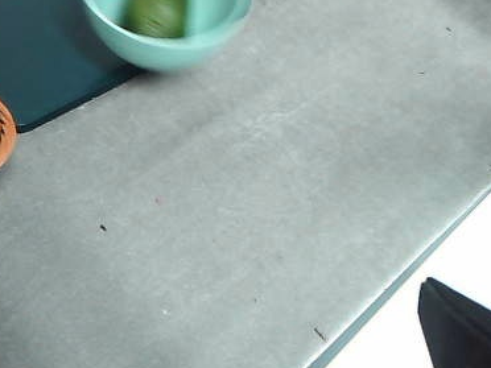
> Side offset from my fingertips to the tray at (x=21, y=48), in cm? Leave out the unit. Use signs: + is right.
-14.7
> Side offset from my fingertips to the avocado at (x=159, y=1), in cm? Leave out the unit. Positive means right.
-3.5
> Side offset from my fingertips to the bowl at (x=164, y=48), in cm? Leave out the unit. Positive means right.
-2.9
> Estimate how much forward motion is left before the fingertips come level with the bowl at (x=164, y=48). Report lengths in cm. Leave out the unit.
34.5
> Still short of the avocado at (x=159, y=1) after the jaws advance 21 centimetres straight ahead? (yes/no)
yes
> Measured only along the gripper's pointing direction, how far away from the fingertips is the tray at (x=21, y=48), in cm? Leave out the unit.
38.1
